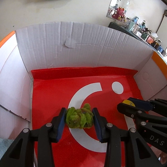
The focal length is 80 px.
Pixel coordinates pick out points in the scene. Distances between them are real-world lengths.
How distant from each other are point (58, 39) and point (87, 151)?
0.166 metres

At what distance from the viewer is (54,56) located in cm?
11.5

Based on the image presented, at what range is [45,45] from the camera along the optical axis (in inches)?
3.78

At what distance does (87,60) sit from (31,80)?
11.0 cm

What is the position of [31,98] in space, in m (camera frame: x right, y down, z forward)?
(-0.090, 0.025, 0.118)

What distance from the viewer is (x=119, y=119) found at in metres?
0.128

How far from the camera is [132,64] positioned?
164mm

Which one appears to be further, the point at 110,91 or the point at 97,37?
the point at 110,91

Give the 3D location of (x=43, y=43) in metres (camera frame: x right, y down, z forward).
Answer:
(-0.055, -0.057, 0.092)

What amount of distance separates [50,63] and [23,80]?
54mm

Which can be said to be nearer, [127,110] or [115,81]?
[127,110]

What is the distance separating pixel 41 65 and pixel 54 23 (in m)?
0.073

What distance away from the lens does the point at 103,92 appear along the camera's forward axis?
155mm

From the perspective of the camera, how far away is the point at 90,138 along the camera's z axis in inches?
3.92

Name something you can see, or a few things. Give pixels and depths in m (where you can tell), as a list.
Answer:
- open cardboard box [79,48]: 0.117 m
- cluttered dark table [145,36]

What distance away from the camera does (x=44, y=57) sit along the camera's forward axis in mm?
109

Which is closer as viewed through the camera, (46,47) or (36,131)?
(36,131)

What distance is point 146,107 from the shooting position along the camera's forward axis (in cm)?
10.3
